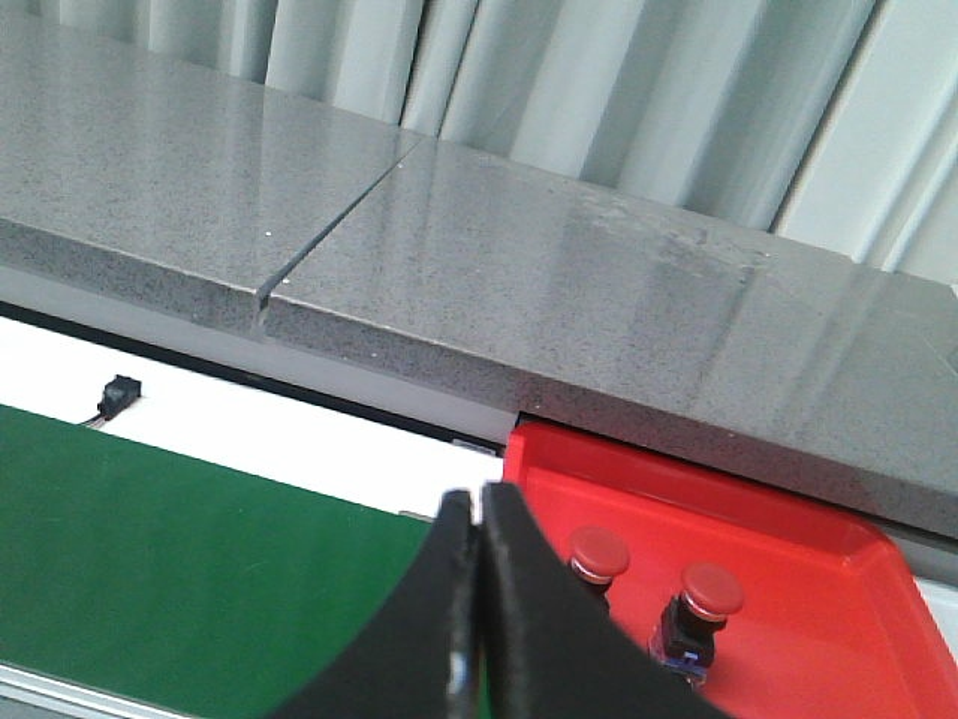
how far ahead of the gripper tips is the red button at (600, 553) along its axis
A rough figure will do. 28 cm.
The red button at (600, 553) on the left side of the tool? No.
